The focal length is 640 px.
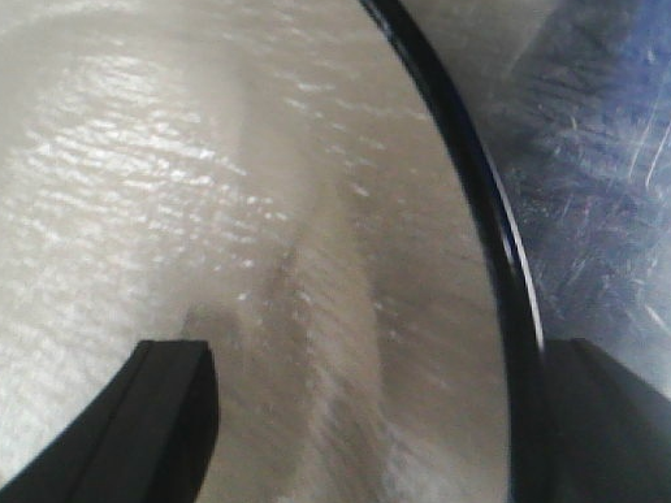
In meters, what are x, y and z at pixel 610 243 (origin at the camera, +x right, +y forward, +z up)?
(0.056, 0.130, 0.002)

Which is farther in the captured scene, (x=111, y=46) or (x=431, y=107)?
(x=111, y=46)

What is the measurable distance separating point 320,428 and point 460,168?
58 mm

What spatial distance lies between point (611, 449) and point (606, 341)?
5.8 cm

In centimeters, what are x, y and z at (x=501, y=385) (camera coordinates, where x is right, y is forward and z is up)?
(2.6, 10.1, -2.1)

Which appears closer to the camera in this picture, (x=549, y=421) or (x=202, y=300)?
(x=549, y=421)

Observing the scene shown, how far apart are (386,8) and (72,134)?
3.19 inches

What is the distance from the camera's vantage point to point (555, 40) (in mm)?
130

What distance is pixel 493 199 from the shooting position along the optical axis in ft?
0.330

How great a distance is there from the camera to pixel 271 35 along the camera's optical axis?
0.122 m

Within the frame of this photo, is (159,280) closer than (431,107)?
No

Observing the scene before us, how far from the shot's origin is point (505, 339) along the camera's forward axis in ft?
0.334

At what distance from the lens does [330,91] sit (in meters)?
0.114

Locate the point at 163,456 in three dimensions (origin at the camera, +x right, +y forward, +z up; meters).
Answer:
(-0.020, 0.079, -0.024)

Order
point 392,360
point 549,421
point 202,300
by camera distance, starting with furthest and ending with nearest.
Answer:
point 202,300, point 392,360, point 549,421

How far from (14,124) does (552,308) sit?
0.128m

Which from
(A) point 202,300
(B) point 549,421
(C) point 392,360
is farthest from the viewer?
(A) point 202,300

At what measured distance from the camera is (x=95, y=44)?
0.139 meters

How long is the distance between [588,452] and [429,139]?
0.171 feet

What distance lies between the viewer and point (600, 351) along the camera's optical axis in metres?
0.098

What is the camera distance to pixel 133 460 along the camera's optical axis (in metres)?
0.077

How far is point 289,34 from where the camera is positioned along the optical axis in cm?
12.0
